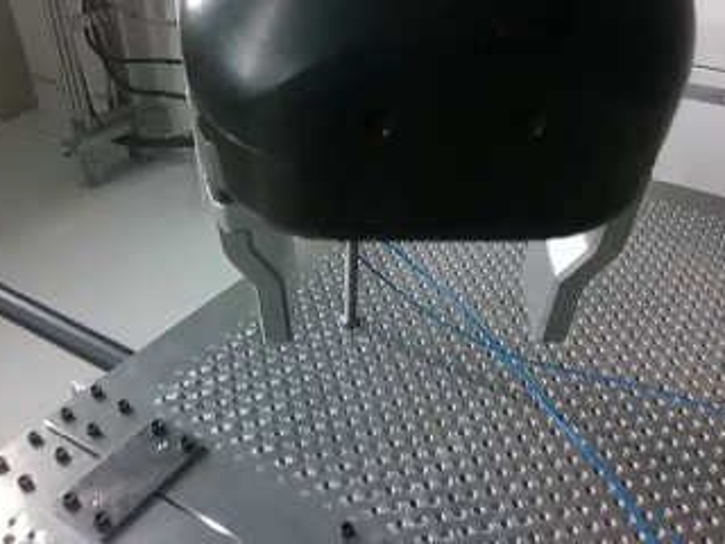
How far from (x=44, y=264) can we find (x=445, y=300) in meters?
1.533

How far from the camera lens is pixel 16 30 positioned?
8.546 ft

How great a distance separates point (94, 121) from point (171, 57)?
31.3cm

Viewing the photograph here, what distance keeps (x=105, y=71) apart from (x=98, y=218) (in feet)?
1.637

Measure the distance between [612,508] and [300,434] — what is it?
233mm

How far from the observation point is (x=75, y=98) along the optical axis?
6.936 ft

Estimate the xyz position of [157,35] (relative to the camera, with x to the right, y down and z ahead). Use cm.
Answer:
(-63.6, -73.4, 217.0)

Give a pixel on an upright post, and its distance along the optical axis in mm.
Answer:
(350, 282), 616 mm

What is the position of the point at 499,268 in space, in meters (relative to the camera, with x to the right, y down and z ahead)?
(0.145, -0.004, 0.729)

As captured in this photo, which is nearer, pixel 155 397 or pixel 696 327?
pixel 155 397

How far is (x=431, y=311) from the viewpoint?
0.663 metres

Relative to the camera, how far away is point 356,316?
651mm

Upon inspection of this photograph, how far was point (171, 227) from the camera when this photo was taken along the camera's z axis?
2.051m

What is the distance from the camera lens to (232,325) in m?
0.636

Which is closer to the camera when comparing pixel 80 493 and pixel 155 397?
pixel 80 493

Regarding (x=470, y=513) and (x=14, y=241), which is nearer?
(x=470, y=513)

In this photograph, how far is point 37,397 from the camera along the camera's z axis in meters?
1.523

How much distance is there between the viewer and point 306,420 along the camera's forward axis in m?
0.540

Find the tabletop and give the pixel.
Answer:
(386, 465)
